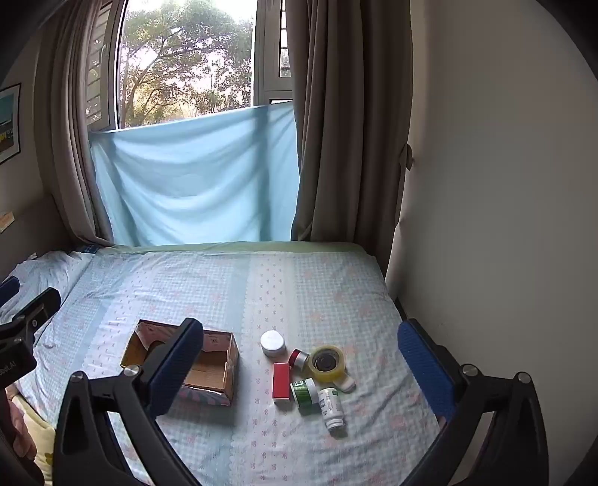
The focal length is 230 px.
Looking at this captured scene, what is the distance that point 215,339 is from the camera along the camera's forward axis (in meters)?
0.560

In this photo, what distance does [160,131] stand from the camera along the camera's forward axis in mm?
888

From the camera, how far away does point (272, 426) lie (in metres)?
0.428

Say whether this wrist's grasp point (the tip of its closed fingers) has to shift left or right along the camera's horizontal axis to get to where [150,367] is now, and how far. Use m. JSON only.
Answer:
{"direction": "left", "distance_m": 0.062}

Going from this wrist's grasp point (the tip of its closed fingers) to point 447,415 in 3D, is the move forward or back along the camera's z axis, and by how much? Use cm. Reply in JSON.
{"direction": "back", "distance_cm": 7.0}

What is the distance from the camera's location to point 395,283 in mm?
1033

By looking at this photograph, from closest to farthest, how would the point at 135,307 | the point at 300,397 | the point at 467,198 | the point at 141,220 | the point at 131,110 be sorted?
1. the point at 300,397
2. the point at 467,198
3. the point at 135,307
4. the point at 131,110
5. the point at 141,220

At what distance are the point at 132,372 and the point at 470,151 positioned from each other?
0.783 m

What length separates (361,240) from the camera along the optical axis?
1097mm

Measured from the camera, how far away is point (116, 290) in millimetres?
750

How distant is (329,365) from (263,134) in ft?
3.243

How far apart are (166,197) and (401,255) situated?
4.089 feet

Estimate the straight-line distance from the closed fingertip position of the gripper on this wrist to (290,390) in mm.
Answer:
465

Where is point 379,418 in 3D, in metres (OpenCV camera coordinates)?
(0.194, 0.398, 0.428)

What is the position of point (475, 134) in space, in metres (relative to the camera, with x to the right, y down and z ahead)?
(0.505, -0.344, 0.440)

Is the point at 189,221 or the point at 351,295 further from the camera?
the point at 189,221

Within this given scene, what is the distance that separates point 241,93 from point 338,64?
0.511 m

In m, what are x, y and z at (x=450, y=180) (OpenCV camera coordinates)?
(0.493, -0.244, 0.599)

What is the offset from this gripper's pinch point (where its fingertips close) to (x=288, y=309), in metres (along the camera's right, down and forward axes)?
(-0.036, 0.142, 0.609)

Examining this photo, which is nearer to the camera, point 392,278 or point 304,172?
point 304,172

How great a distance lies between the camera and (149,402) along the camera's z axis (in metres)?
0.059

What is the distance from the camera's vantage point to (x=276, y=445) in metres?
0.385

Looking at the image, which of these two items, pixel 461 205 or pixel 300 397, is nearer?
pixel 300 397

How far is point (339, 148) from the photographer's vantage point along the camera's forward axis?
0.827 metres

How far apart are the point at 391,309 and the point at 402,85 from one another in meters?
0.874

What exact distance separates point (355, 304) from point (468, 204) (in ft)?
1.619

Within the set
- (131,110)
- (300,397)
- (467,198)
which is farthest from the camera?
(131,110)
